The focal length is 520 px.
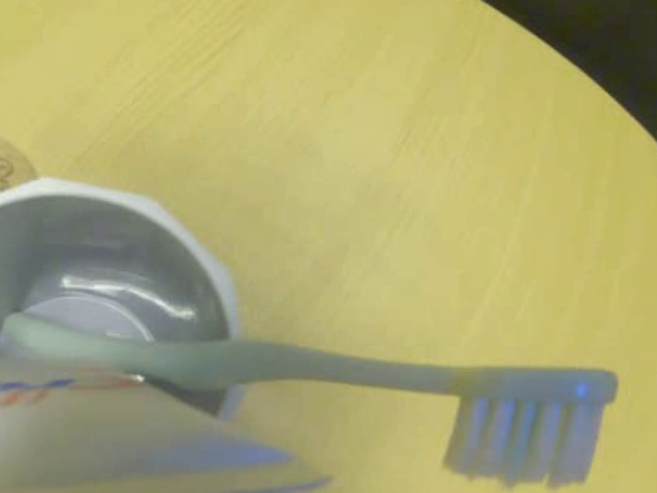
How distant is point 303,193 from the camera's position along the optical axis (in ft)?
0.814

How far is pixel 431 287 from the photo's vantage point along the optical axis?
0.832ft

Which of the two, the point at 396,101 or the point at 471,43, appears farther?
the point at 471,43

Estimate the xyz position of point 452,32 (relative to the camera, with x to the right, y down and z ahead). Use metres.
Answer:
(0.108, -0.165, 0.338)

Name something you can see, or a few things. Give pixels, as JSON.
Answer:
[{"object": "toothbrush", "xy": [324, 372]}]

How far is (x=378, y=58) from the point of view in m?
0.301

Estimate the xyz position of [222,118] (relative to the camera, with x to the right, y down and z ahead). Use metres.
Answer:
(-0.050, -0.072, 0.249)

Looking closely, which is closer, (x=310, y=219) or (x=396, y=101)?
(x=310, y=219)

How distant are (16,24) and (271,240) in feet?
0.672

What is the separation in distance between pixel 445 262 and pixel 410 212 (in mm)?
33

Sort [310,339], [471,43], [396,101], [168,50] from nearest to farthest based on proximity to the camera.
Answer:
[310,339], [168,50], [396,101], [471,43]

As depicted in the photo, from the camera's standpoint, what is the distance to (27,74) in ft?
0.739

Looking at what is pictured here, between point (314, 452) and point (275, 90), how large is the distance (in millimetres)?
201

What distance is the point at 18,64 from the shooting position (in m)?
0.226

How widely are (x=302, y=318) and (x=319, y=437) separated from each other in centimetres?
6.0

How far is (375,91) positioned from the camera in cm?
28.8

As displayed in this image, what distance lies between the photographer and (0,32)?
0.754ft

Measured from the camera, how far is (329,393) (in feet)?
0.720
